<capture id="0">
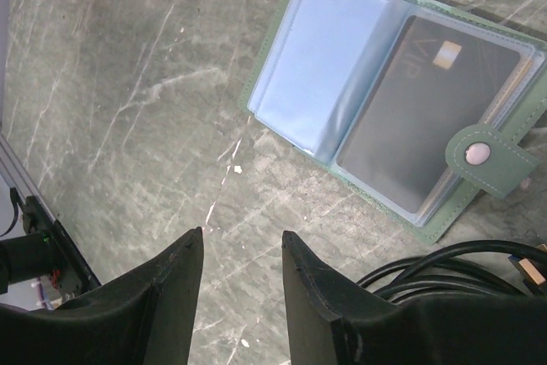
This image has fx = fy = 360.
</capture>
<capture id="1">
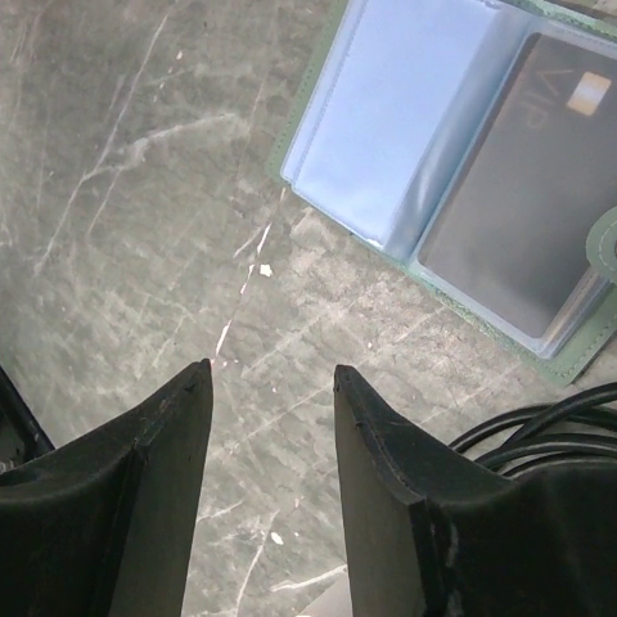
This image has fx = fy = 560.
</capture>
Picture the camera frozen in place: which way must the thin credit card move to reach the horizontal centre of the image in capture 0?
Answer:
left
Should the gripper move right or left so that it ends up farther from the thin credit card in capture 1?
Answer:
left
